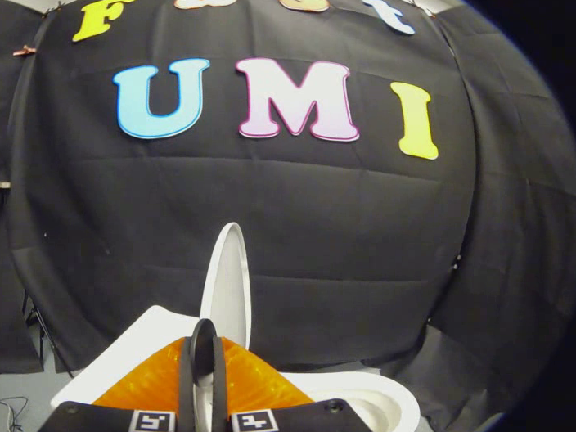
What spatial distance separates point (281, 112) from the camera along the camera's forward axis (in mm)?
718

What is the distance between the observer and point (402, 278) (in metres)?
0.818

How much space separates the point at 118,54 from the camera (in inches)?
25.72

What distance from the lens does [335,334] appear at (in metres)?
0.829

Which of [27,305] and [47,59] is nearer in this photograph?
[47,59]

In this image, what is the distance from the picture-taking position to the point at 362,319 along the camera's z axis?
0.829 metres

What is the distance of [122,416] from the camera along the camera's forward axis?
0.045m

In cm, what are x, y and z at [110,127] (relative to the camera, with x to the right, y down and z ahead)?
(-53.7, -34.7, 67.8)

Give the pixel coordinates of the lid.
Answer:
[227,281]

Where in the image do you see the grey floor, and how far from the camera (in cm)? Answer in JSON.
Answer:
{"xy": [35, 399], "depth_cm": 51.0}

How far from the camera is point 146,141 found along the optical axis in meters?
0.694

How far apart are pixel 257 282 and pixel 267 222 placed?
0.206m

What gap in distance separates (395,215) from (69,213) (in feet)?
3.552

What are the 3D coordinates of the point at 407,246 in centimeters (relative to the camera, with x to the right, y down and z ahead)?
(39.1, 10.1, 80.1)

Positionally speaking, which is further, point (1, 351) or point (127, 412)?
point (1, 351)

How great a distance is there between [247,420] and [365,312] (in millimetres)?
867

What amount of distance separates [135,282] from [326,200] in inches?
26.34

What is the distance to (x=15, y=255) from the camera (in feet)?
2.103
